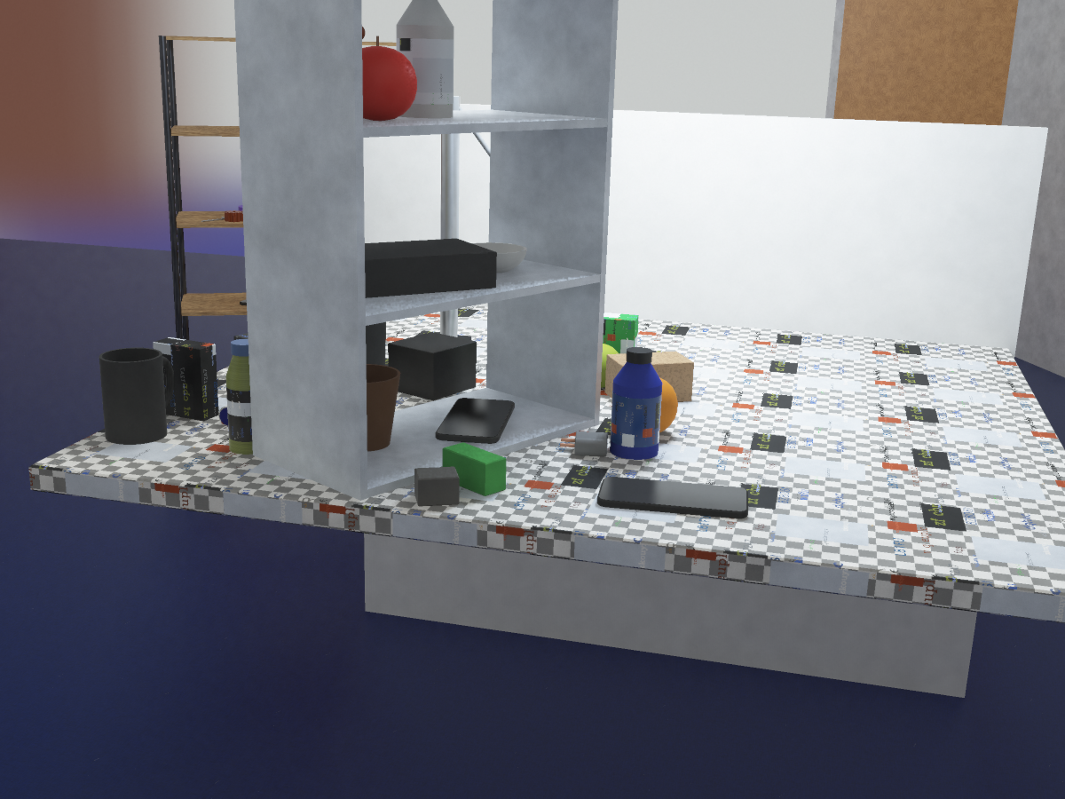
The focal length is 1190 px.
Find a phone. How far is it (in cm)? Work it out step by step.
Location: (476, 421)
Edges: (445, 418), (507, 422)
Span in the image = sqrt((507 - 445)^2 + (422 - 418)^2) = 62 px
True span: about 7.6 cm
Distance = focal length * true span / span in the image = 1190 * 7.6 / 62 = 145.9 cm
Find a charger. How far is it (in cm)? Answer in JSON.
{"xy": [588, 444], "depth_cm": 138.5}
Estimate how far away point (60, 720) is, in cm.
200.7
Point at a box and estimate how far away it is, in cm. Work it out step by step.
Location: (191, 378)
Edges: (184, 339), (187, 417)
Span in the image = sqrt((187 - 184)^2 + (417 - 339)^2) = 78 px
True span: about 9.8 cm
Distance = focal length * true span / span in the image = 1190 * 9.8 / 78 = 149.5 cm
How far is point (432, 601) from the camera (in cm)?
237.8
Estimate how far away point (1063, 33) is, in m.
4.312
